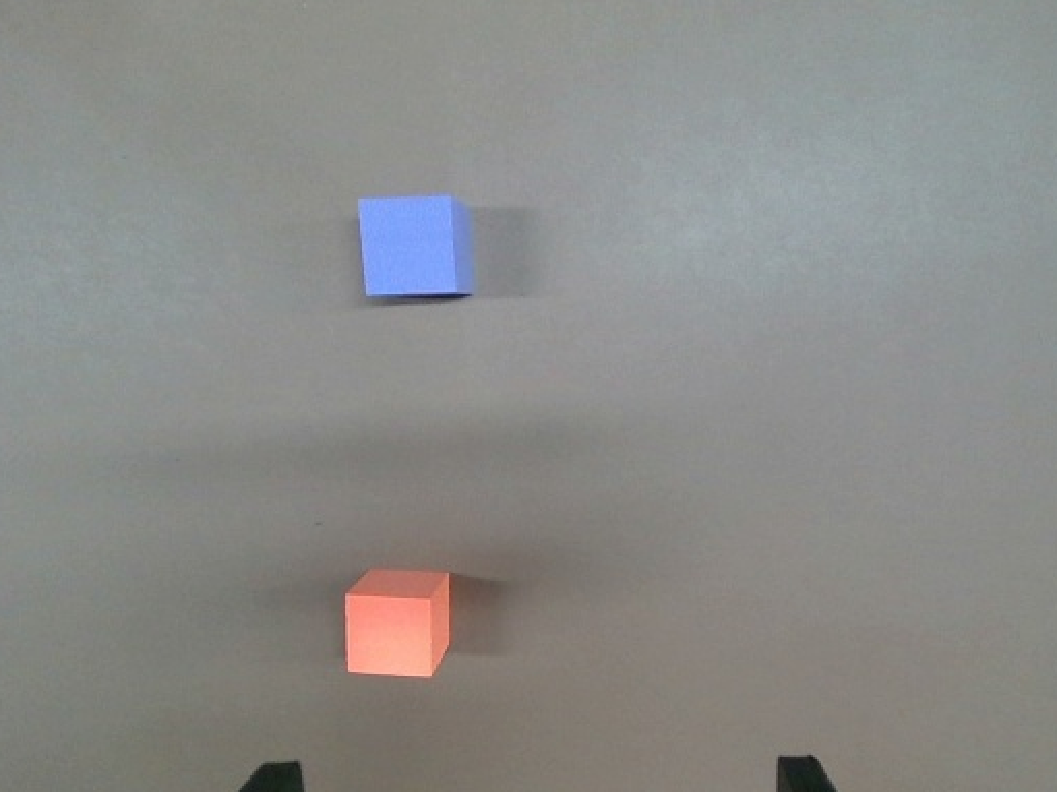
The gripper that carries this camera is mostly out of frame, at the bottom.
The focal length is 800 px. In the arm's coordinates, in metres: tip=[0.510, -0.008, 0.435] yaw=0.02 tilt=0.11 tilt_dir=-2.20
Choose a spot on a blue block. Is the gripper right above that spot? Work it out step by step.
Blue block: pixel (416, 234)
Spot straight below the gripper: (612, 442)
Error right in the image ~ -0.122 m
Error up in the image ~ 0.144 m
Image right, in the arm's axes = (cos(yaw), sin(yaw)) = (cos(0.02), sin(0.02)) = (1.000, 0.020)
Image up, in the arm's axes = (-sin(yaw), cos(yaw)) = (-0.020, 1.000)
Move = error right * image right + error up * image up = -0.122 * (1.000, 0.020) + 0.144 * (-0.020, 1.000) = (-0.125, 0.142) m
Goal = tip + move = (0.510, -0.008) + (-0.125, 0.142) = (0.385, 0.134) m
Distance to move = sqrt((-0.125)**2 + 0.142**2) = 0.189 m
Lined up (within 0.02 m)? 0.189 >= 0.02, so no
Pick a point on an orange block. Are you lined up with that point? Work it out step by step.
Orange block: pixel (398, 611)
Spot straight below the gripper: (612, 442)
Error right in the image ~ -0.150 m
Error up in the image ~ -0.111 m
Image right, in the arm's axes = (cos(yaw), sin(yaw)) = (cos(0.02), sin(0.02)) = (1.000, 0.020)
Image up, in the arm's axes = (-sin(yaw), cos(yaw)) = (-0.020, 1.000)
Move = error right * image right + error up * image up = -0.150 * (1.000, 0.020) + (-0.111) * (-0.020, 1.000) = (-0.148, -0.114) m
Goal = tip + move = (0.510, -0.008) + (-0.148, -0.114) = (0.362, -0.122) m
Distance to move = sqrt((-0.148)**2 + (-0.114)**2) = 0.187 m
Lined up (within 0.02 m)? 0.187 >= 0.02, so no
